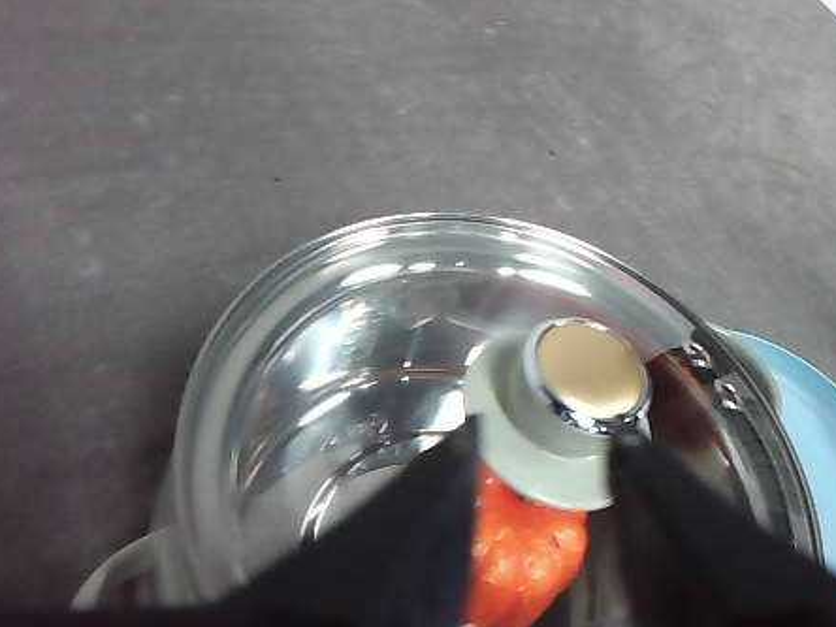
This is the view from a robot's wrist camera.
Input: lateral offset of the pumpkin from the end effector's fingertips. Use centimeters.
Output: Left by 0.7 cm.
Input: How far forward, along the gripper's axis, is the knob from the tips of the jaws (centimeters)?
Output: 11.9 cm.
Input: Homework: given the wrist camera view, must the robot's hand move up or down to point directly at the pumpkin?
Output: Down.
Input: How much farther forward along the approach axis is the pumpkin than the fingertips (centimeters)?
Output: 13.5 cm.
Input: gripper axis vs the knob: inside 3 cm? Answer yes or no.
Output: No.
